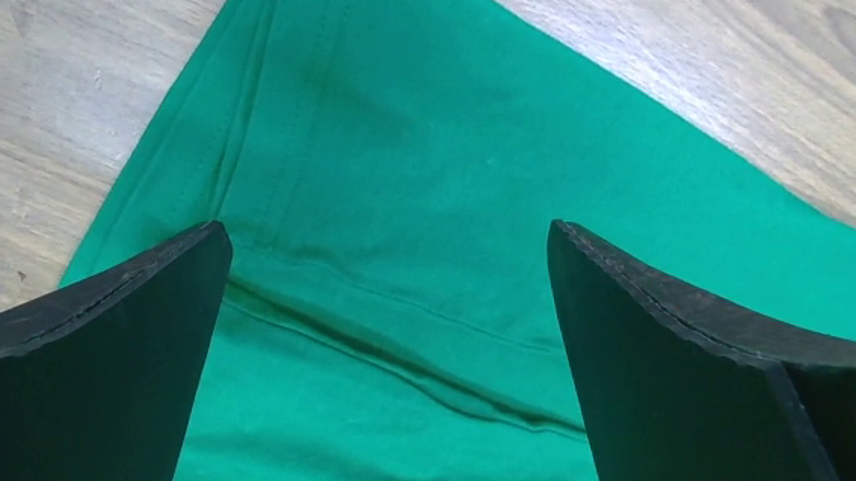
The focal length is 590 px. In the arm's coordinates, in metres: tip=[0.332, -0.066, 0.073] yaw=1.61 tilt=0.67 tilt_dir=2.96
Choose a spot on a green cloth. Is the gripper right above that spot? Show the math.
Green cloth: pixel (387, 139)
Spot straight below the gripper: (365, 176)
Offset right in the picture: about 0.009 m
Offset up in the picture: about 0.014 m
Picture right, in the arm's axes = (cos(yaw), sin(yaw)) = (cos(1.61), sin(1.61)) = (-0.039, 0.999)
Picture up, in the arm's axes = (-sin(yaw), cos(yaw)) = (-0.999, -0.039)
Move = offset right * picture right + offset up * picture up = 0.009 * (-0.039, 0.999) + 0.014 * (-0.999, -0.039) = (-0.014, 0.008) m
Goal = tip + move = (0.332, -0.066) + (-0.014, 0.008) = (0.318, -0.058) m
Length of the move = sqrt((-0.014)^2 + 0.008^2) = 0.016 m
Lined up (within 0.02 m)? 0.016 < 0.02, so yes
